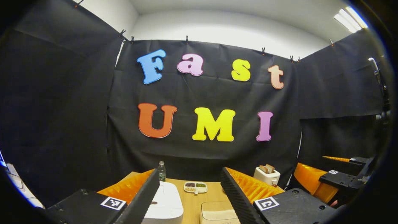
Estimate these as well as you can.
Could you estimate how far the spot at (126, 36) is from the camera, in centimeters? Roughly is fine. Roughly 108 centimeters.
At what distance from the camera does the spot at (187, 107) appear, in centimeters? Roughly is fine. That's 106 centimeters.
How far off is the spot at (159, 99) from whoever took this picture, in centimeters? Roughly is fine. Its depth is about 105 centimeters.
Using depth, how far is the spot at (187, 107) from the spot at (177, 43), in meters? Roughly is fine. Approximately 0.68 meters.
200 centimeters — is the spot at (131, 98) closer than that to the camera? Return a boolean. True
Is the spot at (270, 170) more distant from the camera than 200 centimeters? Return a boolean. False
